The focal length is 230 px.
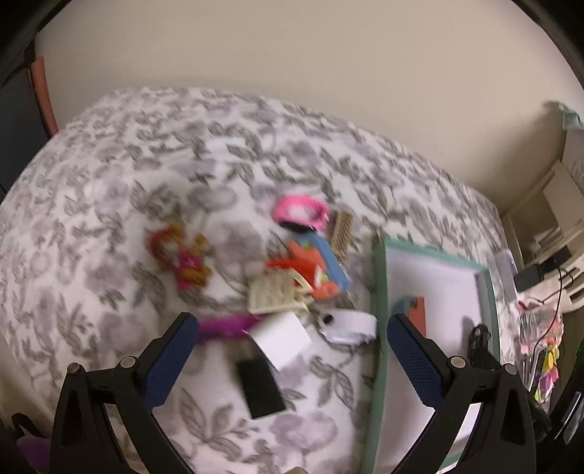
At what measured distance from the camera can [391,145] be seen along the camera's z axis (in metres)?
0.41

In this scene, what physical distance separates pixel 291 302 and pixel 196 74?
583 mm

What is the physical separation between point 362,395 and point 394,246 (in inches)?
6.96

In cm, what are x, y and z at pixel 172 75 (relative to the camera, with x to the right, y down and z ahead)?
(-31.8, -47.1, 40.1)

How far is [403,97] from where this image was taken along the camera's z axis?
0.35m

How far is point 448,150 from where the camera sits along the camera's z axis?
0.40 metres

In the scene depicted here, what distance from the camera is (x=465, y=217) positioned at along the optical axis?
0.36 meters

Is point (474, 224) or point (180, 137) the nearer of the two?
point (180, 137)

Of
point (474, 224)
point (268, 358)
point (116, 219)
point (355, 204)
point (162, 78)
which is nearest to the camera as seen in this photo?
point (268, 358)

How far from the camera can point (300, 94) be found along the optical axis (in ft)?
1.34

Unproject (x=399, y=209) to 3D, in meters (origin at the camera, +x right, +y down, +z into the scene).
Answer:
(0.169, -0.064, 0.317)

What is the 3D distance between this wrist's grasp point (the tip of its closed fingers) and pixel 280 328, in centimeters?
5.7

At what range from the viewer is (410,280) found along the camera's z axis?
10.18 inches

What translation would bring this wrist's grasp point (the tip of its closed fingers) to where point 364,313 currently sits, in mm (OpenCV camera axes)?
(65, 21, 53)

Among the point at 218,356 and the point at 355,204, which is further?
the point at 355,204

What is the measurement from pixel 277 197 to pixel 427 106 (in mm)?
397

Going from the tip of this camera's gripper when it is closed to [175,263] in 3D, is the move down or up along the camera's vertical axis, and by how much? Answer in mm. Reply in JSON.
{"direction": "up", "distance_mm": 23}

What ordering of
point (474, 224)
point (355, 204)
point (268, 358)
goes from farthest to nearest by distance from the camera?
point (474, 224), point (355, 204), point (268, 358)

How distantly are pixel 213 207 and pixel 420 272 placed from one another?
11.19 inches

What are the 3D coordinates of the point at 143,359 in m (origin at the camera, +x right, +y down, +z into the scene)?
(-0.057, 0.042, 0.065)

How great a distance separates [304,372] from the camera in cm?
19.2

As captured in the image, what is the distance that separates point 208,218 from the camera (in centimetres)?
25.3

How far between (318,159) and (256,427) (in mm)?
364

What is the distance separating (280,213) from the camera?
254 millimetres

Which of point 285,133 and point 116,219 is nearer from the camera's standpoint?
point 116,219

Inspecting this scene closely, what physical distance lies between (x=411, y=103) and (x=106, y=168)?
0.60m

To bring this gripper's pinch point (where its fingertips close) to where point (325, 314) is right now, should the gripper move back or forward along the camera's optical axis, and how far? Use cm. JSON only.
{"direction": "forward", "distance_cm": 5.8}
